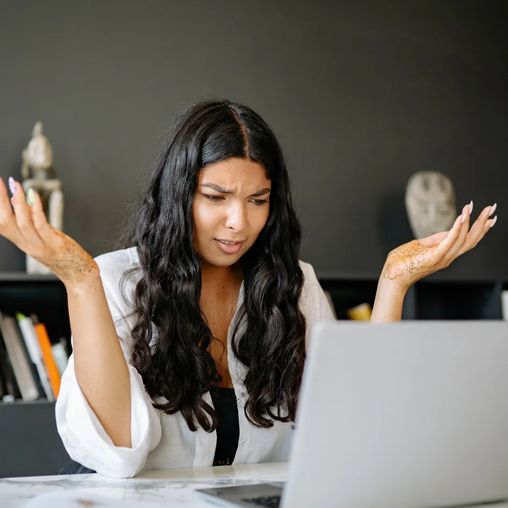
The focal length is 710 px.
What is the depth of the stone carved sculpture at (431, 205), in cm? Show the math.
Edge pixels: (424, 171), (424, 238)
Real size ≈ 24.3 cm
Size in the image = 238 - 171 = 67 px
Depth = focal length * real size / size in the image = 710 * 24.3 / 67 = 257.5 cm
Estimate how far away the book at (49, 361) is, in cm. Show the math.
Edge pixels: (36, 323), (57, 396)
Real size ≈ 23.2 cm
Size in the image = sqrt((57 - 36)^2 + (396 - 323)^2) = 76 px
Depth = focal length * real size / size in the image = 710 * 23.2 / 76 = 216.7 cm
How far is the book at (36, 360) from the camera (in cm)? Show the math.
Edge pixels: (21, 313), (52, 400)
Real size ≈ 28.2 cm
Size in the image = sqrt((52 - 21)^2 + (400 - 313)^2) = 92 px
Depth = focal length * real size / size in the image = 710 * 28.2 / 92 = 217.6 cm
